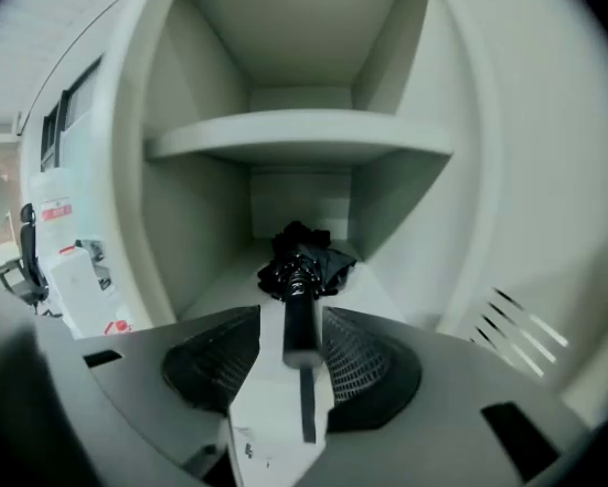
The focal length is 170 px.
Tell me the distance between the shelf seen at [304, 134] and the spot at pixel [276, 303]. Answer in mm. Reply in plain English. The distance from the shelf seen at [304, 134] to the spot at pixel [276, 303] is 205 millimeters.
Please report the distance between the lens and the spot at pixel [360, 116]. Answer in mm. Reply in plain English. The spot at pixel [360, 116] has a depth from the camera of 107 millimeters.
Tell me the distance from the viewpoint to the spot at pixel [215, 288]. Answer in mm. Reply in plain English. The camera depth at the spot at pixel [215, 288] is 249 millimeters.
